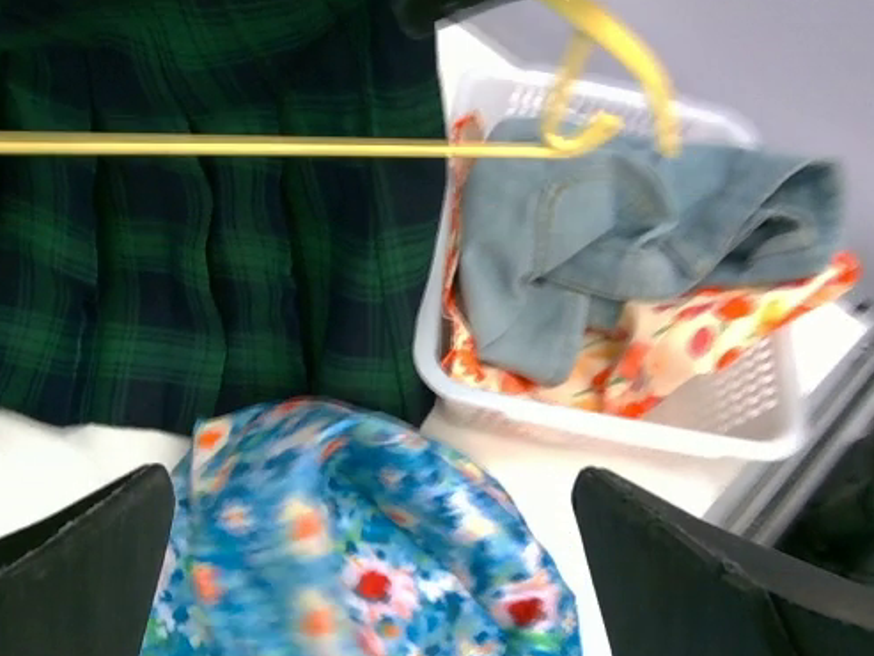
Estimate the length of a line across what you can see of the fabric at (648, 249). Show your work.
True size ≈ 27.4 cm
Edge pixels: (460, 281), (841, 218)
Size in pixels = √((841 − 460)² + (281 − 218)²) = 386 px
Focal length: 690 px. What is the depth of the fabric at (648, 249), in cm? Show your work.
Distance from the camera = focal length × true size ÷ size in pixels = 690 × 27.4 ÷ 386 = 49.0 cm
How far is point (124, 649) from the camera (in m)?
0.122
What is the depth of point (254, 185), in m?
0.421
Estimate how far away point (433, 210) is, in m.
0.404
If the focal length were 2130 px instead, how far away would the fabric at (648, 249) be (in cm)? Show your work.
Distance from the camera = focal length × true size ÷ size in pixels = 2130 × 27.4 ÷ 386 = 151.2 cm
